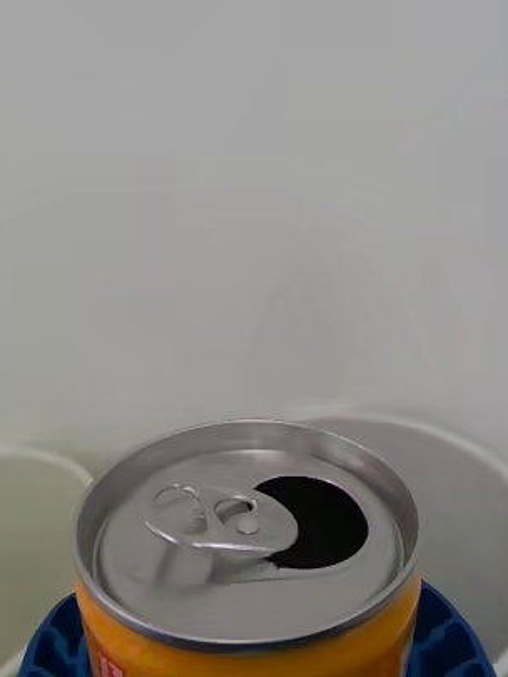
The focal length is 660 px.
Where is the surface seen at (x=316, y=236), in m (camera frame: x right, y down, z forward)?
(0.033, -0.054, 0.354)

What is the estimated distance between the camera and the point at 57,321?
37.6 centimetres

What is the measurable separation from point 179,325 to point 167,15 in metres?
0.156

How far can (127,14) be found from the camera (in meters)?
0.314

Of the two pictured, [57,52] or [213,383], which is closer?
[57,52]

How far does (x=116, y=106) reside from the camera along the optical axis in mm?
331

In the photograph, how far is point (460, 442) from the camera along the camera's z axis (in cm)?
36.1

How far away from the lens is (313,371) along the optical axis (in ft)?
1.269

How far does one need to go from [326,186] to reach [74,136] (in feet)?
0.428

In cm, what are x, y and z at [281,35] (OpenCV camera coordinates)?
(1.3, -14.2, 31.6)

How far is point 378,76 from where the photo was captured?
323mm

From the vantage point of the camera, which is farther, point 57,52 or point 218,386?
point 218,386

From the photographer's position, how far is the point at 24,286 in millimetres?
367

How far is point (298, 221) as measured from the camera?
35.1 centimetres

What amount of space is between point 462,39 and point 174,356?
0.220 m

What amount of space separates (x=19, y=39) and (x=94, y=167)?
67 millimetres
